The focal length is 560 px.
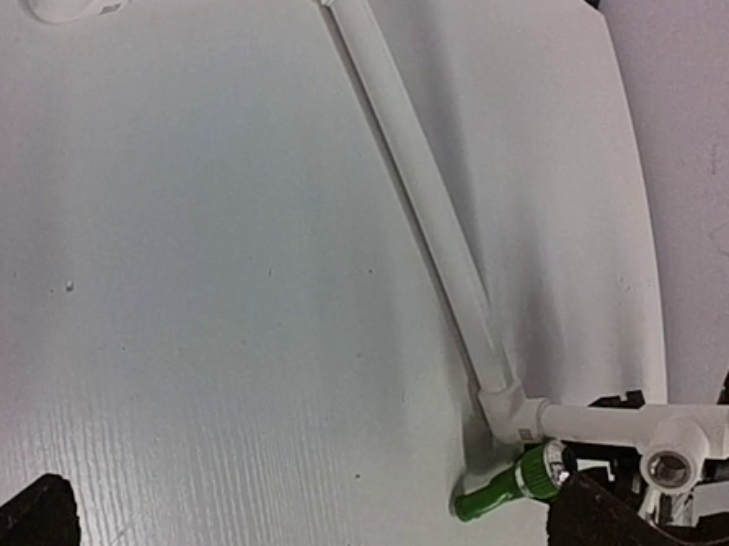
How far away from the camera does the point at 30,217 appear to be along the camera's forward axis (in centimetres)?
21.5

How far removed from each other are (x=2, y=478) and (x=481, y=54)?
48.5 centimetres

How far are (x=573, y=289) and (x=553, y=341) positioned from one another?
0.228 ft

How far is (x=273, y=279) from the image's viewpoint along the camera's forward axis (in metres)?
0.301

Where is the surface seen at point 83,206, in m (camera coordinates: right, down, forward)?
(-0.129, -0.030, 0.233)

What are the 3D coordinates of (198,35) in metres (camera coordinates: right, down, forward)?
(-0.092, -0.133, 0.282)

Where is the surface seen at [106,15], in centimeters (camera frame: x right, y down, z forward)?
(-13.3, -13.3, 24.5)

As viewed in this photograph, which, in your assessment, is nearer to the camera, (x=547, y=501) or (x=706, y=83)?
(x=547, y=501)

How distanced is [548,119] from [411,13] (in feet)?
0.700

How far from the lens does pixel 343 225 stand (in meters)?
0.339

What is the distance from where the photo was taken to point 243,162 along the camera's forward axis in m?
0.296

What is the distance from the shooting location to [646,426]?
31.2cm

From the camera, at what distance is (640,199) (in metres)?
0.726

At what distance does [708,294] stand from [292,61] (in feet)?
2.279

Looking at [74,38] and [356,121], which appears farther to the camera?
[356,121]

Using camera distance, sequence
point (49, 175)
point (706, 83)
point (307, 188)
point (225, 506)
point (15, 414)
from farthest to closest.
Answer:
point (706, 83) > point (307, 188) > point (225, 506) > point (49, 175) > point (15, 414)

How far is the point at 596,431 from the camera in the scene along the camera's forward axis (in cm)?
34.7

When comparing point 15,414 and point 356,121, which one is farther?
point 356,121

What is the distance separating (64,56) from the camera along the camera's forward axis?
22.9 cm

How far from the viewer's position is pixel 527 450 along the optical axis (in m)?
0.393

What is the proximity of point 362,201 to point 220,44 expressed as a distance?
0.431 ft

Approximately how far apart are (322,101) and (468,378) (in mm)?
225

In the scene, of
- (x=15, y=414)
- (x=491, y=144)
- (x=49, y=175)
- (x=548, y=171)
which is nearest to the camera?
(x=15, y=414)
